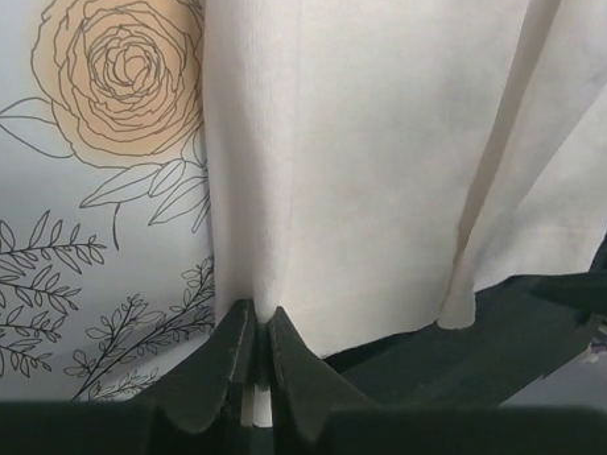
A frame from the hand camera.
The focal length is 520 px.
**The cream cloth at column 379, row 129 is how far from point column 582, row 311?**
29.7 cm

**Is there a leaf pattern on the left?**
Yes, there is.

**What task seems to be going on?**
A gripper seems to be handling or folding a pale piece of fabric.

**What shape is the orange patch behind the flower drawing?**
It is roughly round.

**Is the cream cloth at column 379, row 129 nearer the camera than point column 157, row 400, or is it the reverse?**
point column 157, row 400

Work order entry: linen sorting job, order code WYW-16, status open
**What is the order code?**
WYW-16

